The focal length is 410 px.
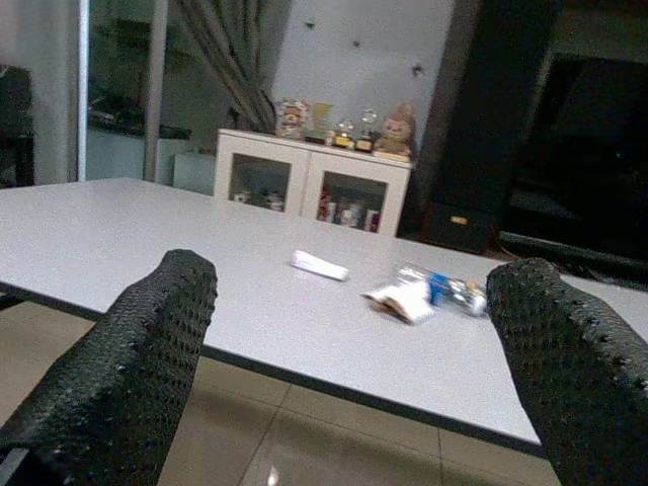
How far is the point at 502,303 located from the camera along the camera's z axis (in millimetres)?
99

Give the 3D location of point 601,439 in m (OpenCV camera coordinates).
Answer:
(0.045, 0.032, 0.065)

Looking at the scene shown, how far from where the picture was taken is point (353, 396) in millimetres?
411

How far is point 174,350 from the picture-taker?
7.7 cm

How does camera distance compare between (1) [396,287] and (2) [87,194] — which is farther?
(2) [87,194]

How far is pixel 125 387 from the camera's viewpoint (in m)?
0.060

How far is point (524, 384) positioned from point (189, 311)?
0.072m

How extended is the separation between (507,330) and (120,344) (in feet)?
0.269

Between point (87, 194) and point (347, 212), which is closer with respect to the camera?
point (87, 194)

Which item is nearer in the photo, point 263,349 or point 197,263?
point 197,263

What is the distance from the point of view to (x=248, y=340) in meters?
0.459

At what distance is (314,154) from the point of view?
1445mm

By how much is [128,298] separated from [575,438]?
0.083 m

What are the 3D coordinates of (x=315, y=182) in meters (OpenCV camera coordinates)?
(-0.024, -0.201, 1.469)

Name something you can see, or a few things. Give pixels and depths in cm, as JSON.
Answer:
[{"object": "wrapper", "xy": [410, 300], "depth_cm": 59.6}]

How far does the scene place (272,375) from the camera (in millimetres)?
425

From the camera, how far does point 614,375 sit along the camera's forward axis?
0.062 metres

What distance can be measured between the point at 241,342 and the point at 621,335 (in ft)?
1.381
